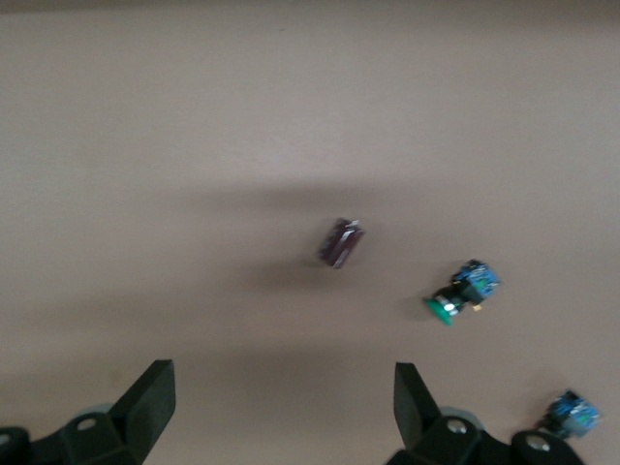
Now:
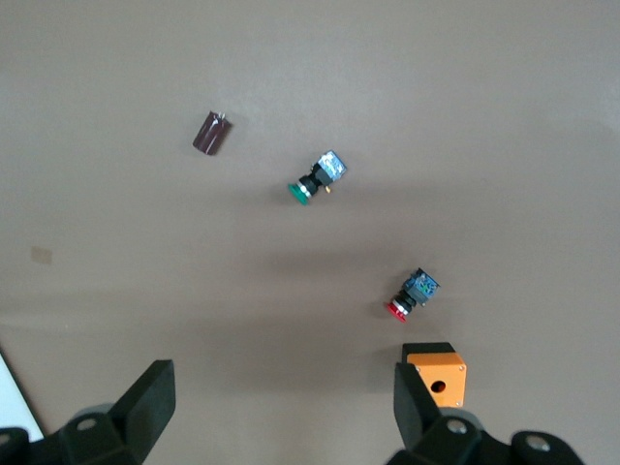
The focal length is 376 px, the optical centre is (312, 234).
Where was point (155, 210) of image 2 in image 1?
[264, 328]
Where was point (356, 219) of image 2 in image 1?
[498, 335]
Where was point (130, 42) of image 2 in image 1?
[249, 138]
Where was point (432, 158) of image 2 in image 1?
[589, 266]
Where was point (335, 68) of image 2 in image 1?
[486, 168]
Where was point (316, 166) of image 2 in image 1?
[461, 279]
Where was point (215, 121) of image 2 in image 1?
[348, 232]
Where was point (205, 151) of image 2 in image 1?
[333, 264]
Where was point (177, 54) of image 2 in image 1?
[304, 152]
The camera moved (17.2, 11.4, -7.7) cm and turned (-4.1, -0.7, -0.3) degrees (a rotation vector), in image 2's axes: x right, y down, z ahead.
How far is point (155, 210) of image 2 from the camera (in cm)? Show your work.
Same point in image 1: (264, 328)
Lens distortion: small
Without the rotation = (264, 328) rotated by (4.1, 0.7, 0.3) degrees = (269, 300)
Shift in x = 269 − 155 = 114 px
Pixels from centre = 269 − 312 = -43 px
Depth = (focal length × move right − pixels from centre × move ahead) / shift = (376 × 17.2 − (-43) × (-7.7)) / 114 = (6467.2 − 331.1) / 114 = 6136.1 / 114 = 53.8 cm
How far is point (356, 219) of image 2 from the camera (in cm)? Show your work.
Same point in image 1: (498, 335)
Lens distortion: small
Without the rotation = (498, 335) rotated by (4.1, 0.7, 0.3) degrees = (500, 308)
Shift in x = 500 − 356 = 144 px
Pixels from centre = 500 − 312 = 188 px
Depth = (focal length × move right − pixels from centre × move ahead) / shift = (376 × 17.2 − 188 × (-7.7)) / 144 = (6467.2 − (-1447.6)) / 144 = 7914.8 / 144 = 55.0 cm
